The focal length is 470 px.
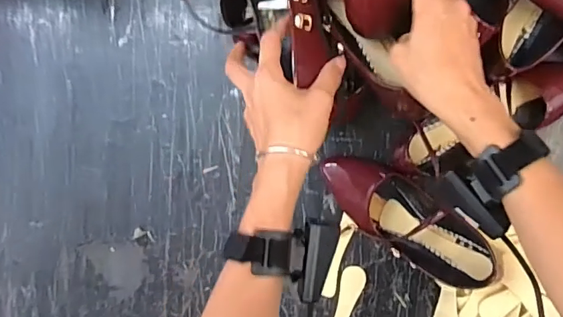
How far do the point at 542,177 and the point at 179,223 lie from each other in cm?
45.6

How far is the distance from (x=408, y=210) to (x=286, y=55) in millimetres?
244

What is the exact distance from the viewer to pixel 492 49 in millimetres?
456

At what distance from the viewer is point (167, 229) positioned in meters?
0.639

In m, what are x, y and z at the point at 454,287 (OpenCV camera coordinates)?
(0.211, 0.156, 0.540)

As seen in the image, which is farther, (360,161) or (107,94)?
(107,94)

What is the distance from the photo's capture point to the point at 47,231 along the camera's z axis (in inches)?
26.56

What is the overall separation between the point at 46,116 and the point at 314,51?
406 millimetres

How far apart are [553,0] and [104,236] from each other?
1.962 ft

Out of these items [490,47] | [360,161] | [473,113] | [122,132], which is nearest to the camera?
[473,113]

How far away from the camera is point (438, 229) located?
1.764ft

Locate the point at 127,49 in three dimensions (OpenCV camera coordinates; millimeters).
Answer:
(-188, -134, 640)

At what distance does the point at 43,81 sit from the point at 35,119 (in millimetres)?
50

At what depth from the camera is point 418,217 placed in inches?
21.49

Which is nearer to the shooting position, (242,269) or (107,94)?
(242,269)

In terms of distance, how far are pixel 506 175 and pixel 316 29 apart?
209 mm

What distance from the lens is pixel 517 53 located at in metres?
0.495

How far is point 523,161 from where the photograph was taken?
0.319 m

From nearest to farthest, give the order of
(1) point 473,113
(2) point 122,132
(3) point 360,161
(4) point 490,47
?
(1) point 473,113 → (4) point 490,47 → (3) point 360,161 → (2) point 122,132

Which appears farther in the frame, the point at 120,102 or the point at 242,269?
the point at 120,102

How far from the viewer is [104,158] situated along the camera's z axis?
2.129ft

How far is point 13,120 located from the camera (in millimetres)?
668

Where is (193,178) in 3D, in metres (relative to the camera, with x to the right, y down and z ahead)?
(-0.109, 0.028, 0.628)
